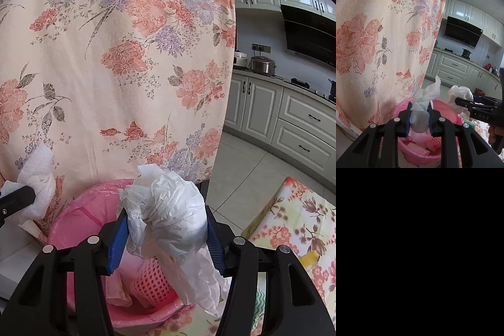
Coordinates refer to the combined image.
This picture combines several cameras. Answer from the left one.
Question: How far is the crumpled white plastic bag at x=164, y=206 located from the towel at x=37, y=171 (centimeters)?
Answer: 11.5 centimeters

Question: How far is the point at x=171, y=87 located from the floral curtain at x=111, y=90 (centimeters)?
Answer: 14.4 centimeters

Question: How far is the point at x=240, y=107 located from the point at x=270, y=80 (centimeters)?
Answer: 48.7 centimeters

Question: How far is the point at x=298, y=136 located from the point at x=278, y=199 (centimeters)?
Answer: 132.0 centimeters

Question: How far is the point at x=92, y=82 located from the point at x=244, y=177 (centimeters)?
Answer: 129.4 centimeters

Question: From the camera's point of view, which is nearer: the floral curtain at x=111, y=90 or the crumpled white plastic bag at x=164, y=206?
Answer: The crumpled white plastic bag

